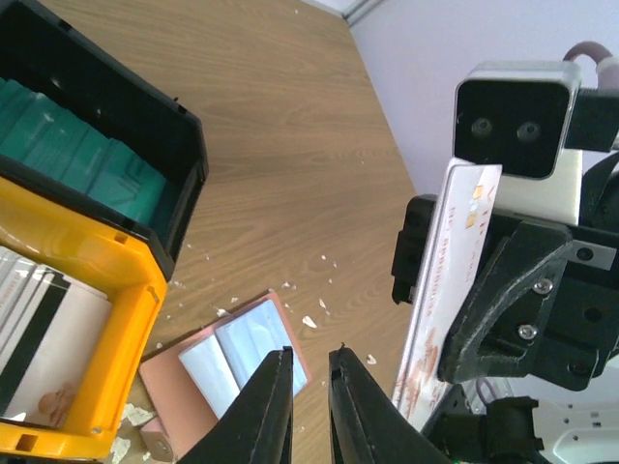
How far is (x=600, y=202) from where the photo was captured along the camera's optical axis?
0.21 meters

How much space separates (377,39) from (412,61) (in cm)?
9.6

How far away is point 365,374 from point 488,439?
0.52 m

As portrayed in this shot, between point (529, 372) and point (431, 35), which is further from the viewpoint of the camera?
point (431, 35)

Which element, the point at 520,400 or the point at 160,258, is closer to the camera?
the point at 160,258

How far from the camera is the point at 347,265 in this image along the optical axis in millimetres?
524

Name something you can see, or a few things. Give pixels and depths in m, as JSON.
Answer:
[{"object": "card", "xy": [455, 280], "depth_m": 0.105}]

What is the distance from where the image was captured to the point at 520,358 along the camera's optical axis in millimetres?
153

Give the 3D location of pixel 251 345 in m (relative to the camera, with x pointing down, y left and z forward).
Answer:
(0.103, 0.053, 0.356)

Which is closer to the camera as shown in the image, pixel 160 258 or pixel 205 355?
pixel 160 258

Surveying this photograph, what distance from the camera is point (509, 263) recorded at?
137 millimetres

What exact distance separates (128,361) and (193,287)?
104 millimetres

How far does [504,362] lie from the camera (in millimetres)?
147

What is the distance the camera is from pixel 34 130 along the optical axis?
273 mm

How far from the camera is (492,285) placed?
0.424ft

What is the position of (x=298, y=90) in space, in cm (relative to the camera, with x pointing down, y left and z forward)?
(-21.8, 1.5, 56.7)

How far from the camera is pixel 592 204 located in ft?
0.69

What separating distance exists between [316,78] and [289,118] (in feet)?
0.43
